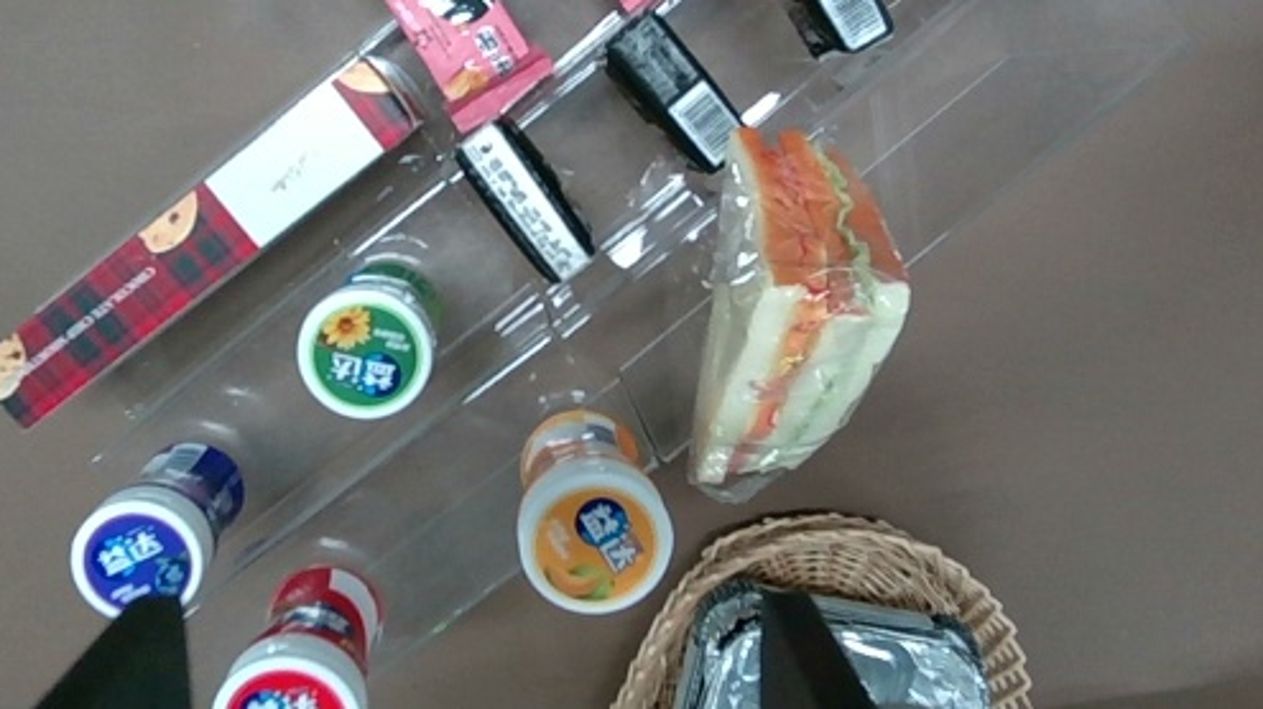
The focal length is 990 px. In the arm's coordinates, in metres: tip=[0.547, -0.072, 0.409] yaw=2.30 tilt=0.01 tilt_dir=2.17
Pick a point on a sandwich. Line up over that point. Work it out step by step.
Sandwich: pixel (799, 309)
Where the gripper would land: (522, 267)
Offset right in the image ≈ 0.094 m
Offset up in the image ≈ 0.015 m (as if seen from straight overhead; perspective puts the point's pixel below the landing spot)
Image right, in the arm's axes = (cos(yaw), sin(yaw)) = (cos(2.30), sin(2.30)) = (-0.666, 0.746)
Image up, in the arm's axes = (-sin(yaw), cos(yaw)) = (-0.746, -0.666)
Move = offset right · image right + offset up · image up = 0.094 · (-0.666, 0.746) + 0.015 · (-0.746, -0.666) = (-0.074, 0.060) m
New position = tip + move = (0.547, -0.072) + (-0.074, 0.060) = (0.473, -0.012) m
Length of the move = √((-0.074)² + 0.060²) = 0.095 m
Already lined up (within 0.02 m)? 0.095 ≥ 0.02, so no
